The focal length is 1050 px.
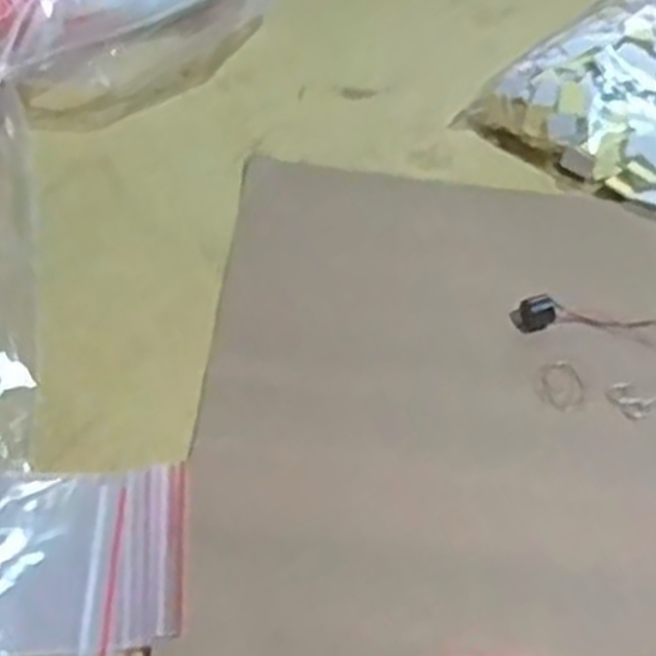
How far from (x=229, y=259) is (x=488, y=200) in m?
0.12

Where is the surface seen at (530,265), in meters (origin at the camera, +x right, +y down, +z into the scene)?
(0.083, -0.026, 0.428)

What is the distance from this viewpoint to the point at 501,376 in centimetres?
39.1

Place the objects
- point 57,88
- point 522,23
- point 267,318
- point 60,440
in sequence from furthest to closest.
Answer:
1. point 522,23
2. point 57,88
3. point 267,318
4. point 60,440

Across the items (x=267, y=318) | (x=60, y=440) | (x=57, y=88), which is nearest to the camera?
(x=60, y=440)

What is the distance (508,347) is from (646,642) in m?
0.12

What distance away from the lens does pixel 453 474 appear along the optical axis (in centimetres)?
36.1

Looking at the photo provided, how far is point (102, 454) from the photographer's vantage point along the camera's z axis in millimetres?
357

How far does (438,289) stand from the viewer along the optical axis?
1.368ft

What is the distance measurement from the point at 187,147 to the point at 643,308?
20.3cm

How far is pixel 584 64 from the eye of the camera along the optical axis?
461mm

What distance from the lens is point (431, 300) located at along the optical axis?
41.3 cm

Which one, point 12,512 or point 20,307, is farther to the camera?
point 20,307

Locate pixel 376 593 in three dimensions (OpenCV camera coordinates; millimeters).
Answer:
(15, 83, 329)

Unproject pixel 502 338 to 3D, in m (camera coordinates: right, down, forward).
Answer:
(0.067, 0.004, 0.403)

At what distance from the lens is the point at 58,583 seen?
328 mm

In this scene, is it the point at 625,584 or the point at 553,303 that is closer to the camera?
the point at 625,584

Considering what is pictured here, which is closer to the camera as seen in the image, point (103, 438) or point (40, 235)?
point (103, 438)

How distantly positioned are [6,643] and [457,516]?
147 millimetres

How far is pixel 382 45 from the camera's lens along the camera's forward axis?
0.51m

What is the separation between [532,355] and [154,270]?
150 millimetres

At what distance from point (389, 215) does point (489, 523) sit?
14.8 cm

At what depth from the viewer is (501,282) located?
0.42m
